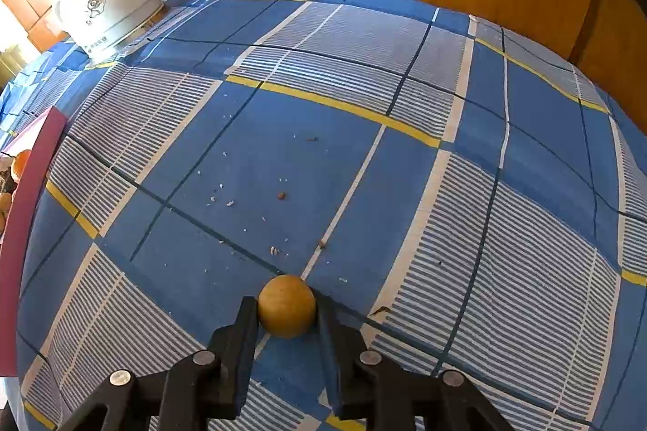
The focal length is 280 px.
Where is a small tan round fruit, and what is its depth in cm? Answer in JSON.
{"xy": [285, 301], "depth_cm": 10.8}
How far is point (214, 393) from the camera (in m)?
0.067
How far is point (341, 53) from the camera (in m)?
0.184
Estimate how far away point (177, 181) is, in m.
0.168
